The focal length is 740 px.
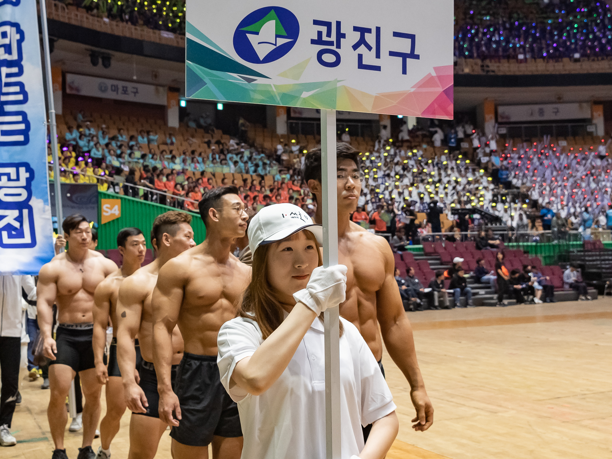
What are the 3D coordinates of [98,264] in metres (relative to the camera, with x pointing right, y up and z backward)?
(-1.85, -0.31, -6.58)

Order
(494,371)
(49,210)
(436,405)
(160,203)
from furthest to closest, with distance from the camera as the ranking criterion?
(160,203) → (494,371) → (436,405) → (49,210)

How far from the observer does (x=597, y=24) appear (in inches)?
1401

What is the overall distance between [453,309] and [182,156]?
1078 centimetres

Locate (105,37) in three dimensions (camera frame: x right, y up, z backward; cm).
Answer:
(-690, 661, -2507)

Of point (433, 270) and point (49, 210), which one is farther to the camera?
point (433, 270)

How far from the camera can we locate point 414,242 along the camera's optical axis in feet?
78.5

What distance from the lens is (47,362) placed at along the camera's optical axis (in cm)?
889

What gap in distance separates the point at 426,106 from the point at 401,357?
1.56m

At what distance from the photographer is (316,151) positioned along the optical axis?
3.68 meters

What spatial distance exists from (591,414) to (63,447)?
471cm

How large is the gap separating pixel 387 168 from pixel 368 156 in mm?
1009

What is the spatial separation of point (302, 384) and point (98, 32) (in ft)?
81.7

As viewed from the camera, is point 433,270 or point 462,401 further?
point 433,270

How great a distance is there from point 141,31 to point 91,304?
22.4 metres

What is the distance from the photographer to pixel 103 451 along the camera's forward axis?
539 cm

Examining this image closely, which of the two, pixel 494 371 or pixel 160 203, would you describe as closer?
pixel 494 371

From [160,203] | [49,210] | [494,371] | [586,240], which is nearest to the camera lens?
[49,210]

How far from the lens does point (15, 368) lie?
22.2 feet

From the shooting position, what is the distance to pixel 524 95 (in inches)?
1416

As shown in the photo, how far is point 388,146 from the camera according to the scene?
31.2 metres

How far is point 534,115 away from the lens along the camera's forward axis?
36.6 meters

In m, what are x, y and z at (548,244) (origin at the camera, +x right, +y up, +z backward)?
(8.24, -0.50, -25.78)
